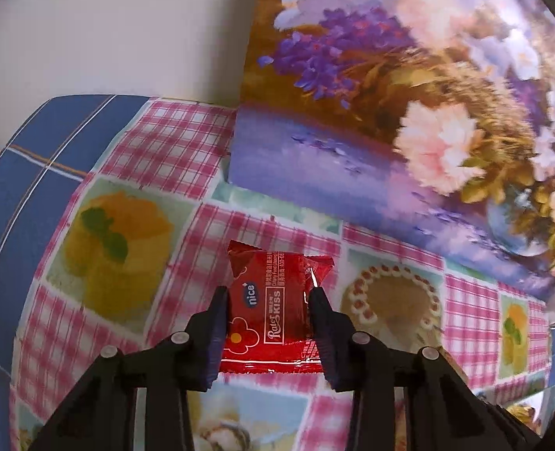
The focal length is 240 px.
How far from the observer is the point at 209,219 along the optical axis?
0.614 feet

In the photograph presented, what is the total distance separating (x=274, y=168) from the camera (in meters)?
0.184

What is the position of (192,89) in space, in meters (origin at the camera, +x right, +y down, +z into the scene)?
(-0.102, -0.168, 0.247)

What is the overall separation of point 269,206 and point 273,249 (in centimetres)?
3.8

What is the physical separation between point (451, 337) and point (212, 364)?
0.222 meters

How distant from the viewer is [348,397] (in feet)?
0.447

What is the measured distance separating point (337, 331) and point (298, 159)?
128 mm

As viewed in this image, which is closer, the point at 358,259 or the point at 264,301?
the point at 264,301

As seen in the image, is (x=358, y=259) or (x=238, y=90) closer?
(x=358, y=259)

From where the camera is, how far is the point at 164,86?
0.803ft

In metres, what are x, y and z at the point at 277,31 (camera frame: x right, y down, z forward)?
(0.001, -0.120, 0.113)

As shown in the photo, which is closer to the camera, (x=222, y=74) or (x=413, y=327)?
(x=413, y=327)

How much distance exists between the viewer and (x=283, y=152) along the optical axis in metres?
0.173

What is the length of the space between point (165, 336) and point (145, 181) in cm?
13.6

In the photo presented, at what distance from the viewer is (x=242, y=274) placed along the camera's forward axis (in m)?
0.120

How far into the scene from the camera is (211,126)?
238mm

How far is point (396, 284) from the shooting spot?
186 mm
